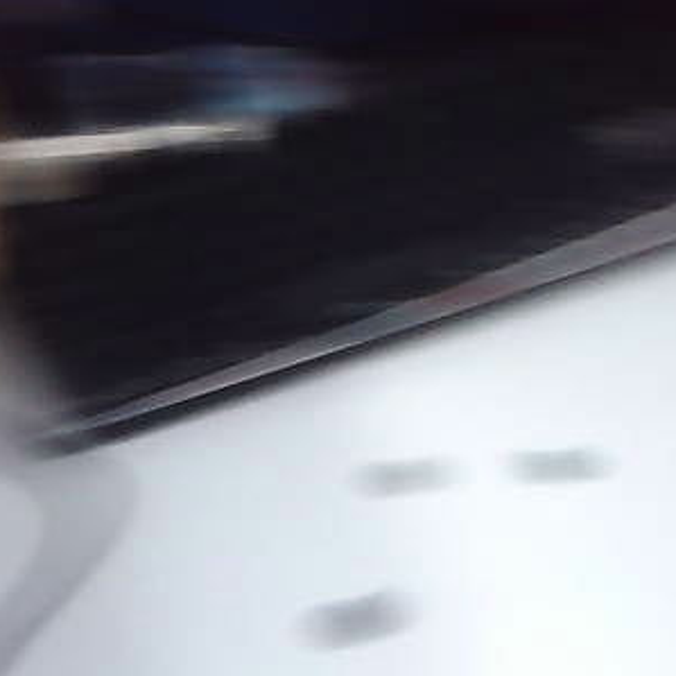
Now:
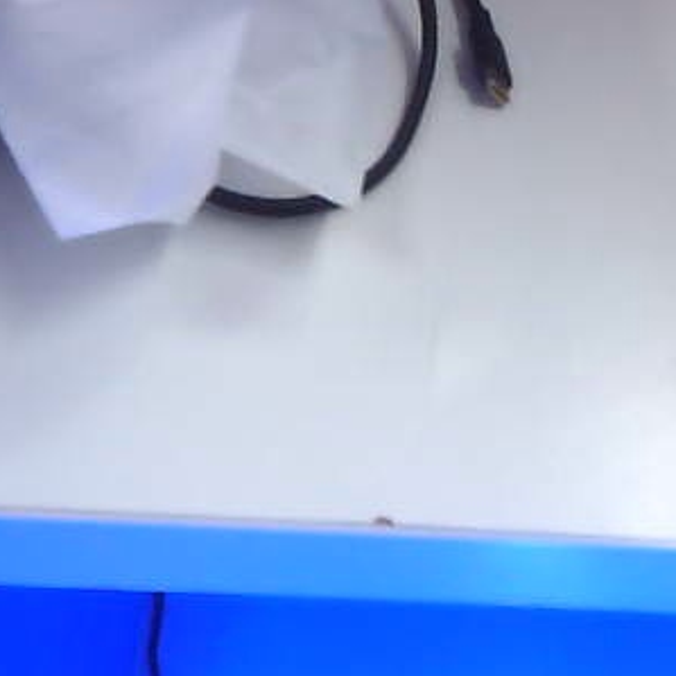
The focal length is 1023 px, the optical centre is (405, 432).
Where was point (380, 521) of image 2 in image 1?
out of view
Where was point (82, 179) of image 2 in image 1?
out of view
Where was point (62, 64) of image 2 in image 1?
out of view
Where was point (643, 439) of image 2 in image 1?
out of view
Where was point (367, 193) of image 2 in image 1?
out of view
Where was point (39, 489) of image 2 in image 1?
out of view
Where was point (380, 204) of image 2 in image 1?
out of view
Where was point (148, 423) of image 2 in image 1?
out of view
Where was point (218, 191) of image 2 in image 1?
out of view
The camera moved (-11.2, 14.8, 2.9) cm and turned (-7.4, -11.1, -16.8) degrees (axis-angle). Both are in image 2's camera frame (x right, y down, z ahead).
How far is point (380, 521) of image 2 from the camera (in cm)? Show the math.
In image 1: out of view, so can't triangulate
Depth ≈ 17.9 cm
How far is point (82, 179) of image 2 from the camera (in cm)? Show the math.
In image 1: out of view, so can't triangulate
Depth ≈ 17.5 cm
